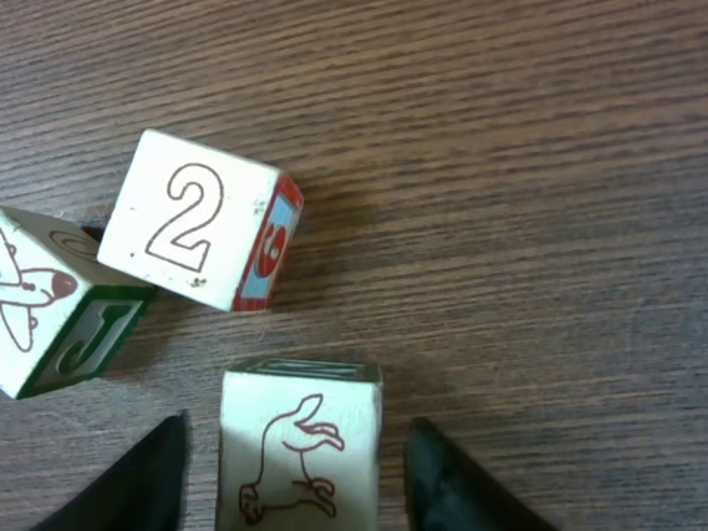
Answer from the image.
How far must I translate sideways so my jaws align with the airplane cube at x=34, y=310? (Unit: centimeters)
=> left 5.3 cm
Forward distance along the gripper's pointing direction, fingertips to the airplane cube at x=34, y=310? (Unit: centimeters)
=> 1.1 cm
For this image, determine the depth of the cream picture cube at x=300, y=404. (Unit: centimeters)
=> 8.5 cm
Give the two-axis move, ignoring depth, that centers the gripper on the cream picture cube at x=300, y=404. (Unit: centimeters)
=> right 0.1 cm; up 1.3 cm
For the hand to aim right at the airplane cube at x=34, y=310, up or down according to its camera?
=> up
